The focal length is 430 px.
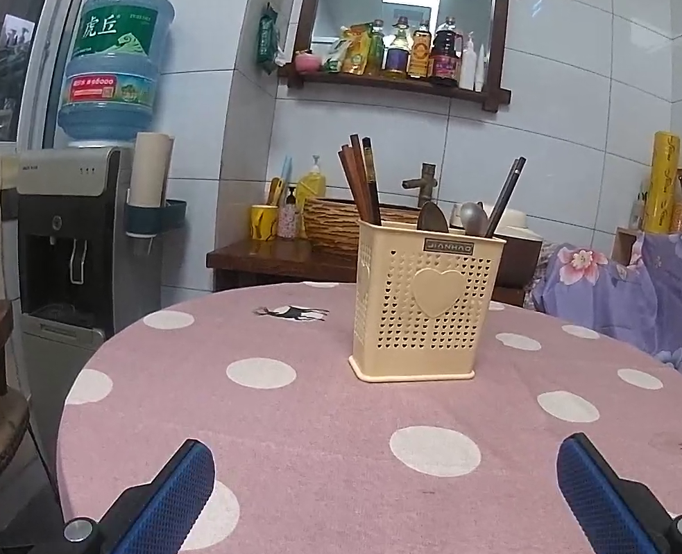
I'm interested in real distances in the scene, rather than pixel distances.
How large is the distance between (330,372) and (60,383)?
2.903ft

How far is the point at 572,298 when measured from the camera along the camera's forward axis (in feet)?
2.965

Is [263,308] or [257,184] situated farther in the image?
[257,184]

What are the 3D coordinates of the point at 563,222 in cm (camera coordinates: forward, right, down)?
(135.0, 77.4, -20.6)

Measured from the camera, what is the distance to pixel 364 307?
41.1 cm

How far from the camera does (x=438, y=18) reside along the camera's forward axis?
127.0 centimetres

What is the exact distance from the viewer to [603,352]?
1.824 ft

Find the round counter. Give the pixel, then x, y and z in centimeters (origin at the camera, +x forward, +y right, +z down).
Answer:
(315,478), at (26.0, -1.9, 13.2)

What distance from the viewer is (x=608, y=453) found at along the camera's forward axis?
293 mm

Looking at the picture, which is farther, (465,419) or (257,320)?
(257,320)

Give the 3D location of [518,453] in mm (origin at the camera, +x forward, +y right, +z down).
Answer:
(298, 141, 140)

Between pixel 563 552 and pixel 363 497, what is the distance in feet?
0.434

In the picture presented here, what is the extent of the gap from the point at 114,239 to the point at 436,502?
2.856 ft

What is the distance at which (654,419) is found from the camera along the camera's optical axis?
13.74 inches

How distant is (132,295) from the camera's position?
0.974 metres

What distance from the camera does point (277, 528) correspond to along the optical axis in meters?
0.210

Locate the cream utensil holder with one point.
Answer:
(428, 301)

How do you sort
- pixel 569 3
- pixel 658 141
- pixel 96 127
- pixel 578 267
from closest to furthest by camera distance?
pixel 96 127 → pixel 578 267 → pixel 658 141 → pixel 569 3

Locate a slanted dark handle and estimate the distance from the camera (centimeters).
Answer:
(506, 193), 44.1 centimeters

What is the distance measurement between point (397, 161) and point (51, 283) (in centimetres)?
110.3
